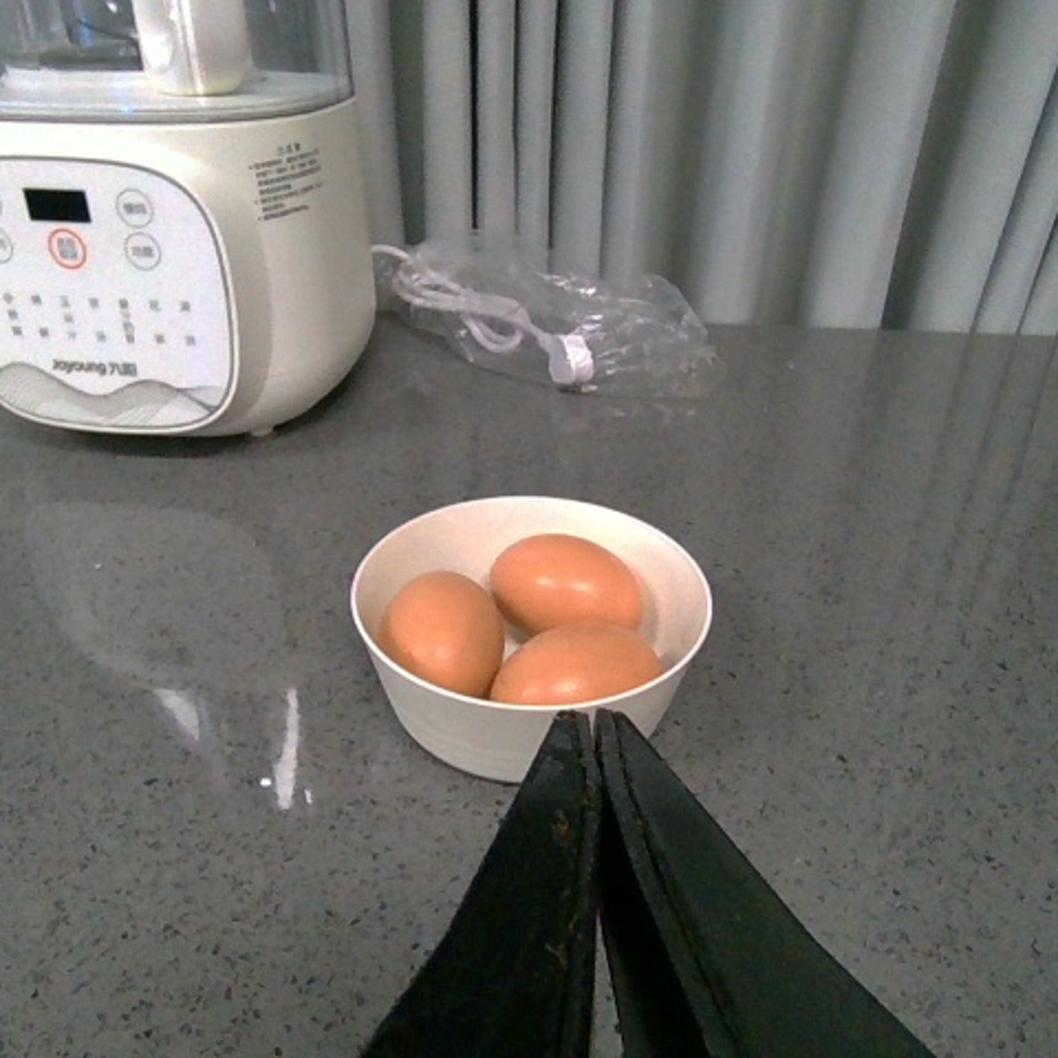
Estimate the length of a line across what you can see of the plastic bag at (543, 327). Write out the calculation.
Physical span ~ 7.0 cm
Endpoints: (529, 380), (558, 274)
Span in pixels = sqrt((558 - 529)**2 + (380 - 274)**2) = 110 px
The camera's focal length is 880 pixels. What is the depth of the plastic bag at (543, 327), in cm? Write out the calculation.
Distance = focal length * physical span / span in pixels = 880 * 7.0 / 110 = 56.0 cm
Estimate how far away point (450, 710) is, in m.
0.255
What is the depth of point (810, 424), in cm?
52.9
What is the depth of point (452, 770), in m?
0.289
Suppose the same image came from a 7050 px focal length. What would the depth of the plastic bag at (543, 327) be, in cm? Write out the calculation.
Distance = focal length * physical span / span in pixels = 7050 * 7.0 / 110 = 448.6 cm
